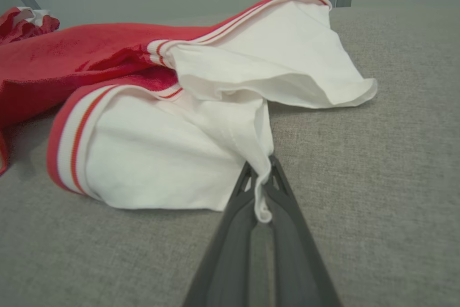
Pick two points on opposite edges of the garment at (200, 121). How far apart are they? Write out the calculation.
Actual size: about 18.3 cm
Edge pixels: (49, 146), (376, 92)
Size in the image = sqrt((376 - 49)^2 + (146 - 92)^2) = 331 px
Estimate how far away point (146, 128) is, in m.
0.11
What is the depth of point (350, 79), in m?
0.15
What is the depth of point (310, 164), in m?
0.12
